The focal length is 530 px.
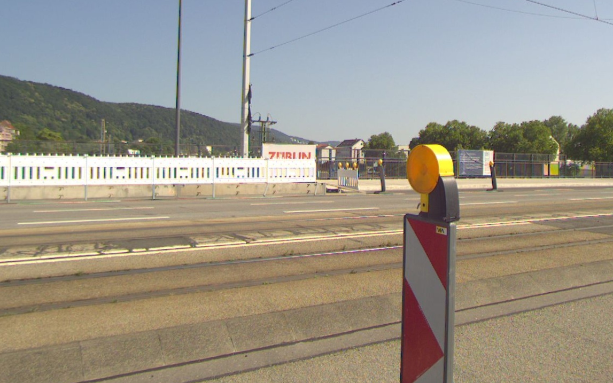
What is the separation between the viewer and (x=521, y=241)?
770 cm

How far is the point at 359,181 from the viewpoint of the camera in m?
26.5

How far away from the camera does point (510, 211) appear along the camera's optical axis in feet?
37.9

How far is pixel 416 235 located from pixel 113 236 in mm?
4454

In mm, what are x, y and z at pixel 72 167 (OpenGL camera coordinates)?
(-7635, 765, -17551)

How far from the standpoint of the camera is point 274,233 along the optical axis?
8126 mm

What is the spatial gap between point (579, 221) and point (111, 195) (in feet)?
46.4

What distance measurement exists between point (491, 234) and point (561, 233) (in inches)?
44.6

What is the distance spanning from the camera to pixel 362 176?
31.3 meters

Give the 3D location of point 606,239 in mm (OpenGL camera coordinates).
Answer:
(4512, -697, -7831)

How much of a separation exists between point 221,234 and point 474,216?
5.30 metres

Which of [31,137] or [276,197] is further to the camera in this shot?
[31,137]

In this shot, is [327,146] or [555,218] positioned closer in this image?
[555,218]

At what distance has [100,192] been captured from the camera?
1784cm

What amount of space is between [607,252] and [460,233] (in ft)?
6.73

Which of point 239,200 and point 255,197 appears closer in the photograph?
point 239,200

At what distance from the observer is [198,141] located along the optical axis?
27788 mm

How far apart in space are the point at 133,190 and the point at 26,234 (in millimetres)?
10627

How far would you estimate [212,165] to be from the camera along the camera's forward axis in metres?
19.8

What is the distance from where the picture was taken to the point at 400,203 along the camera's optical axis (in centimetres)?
1513

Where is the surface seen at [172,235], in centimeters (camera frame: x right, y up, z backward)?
(-197, -61, -790)

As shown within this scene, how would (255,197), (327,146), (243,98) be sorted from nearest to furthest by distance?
(255,197), (243,98), (327,146)

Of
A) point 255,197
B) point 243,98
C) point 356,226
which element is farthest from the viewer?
point 243,98
